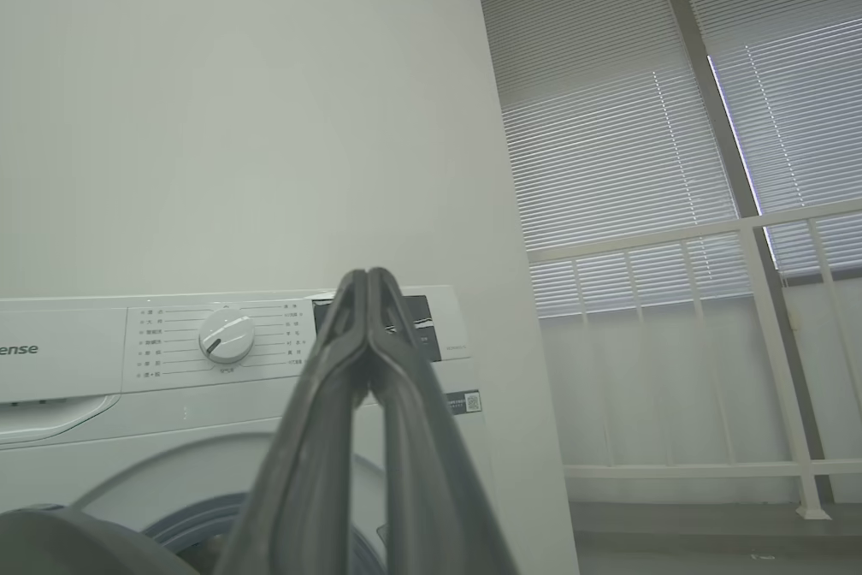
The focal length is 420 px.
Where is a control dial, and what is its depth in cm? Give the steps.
Position in the image: (227, 329)
Edge pixels: (198, 336), (254, 336)
Size in pixels = 254 - 198 = 56 px
Physical size ~ 5.7 cm
Distance from the camera = focal length * physical size / size in pixels = 420 * 5.7 / 56 = 42.8 cm
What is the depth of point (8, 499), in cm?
35.5
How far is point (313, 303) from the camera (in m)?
0.50
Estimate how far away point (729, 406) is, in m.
1.45
